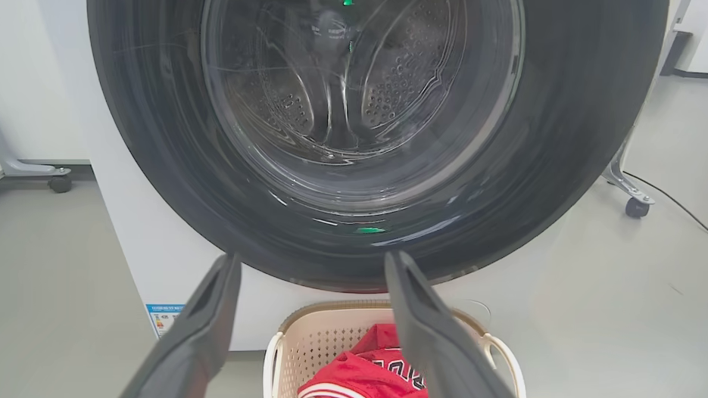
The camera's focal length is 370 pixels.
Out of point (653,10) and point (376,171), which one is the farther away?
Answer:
Point (376,171)
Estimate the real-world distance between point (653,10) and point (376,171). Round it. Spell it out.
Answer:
Eleven inches
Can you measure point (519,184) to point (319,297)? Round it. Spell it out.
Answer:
Eleven inches
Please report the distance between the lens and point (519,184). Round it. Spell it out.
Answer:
Sixteen inches
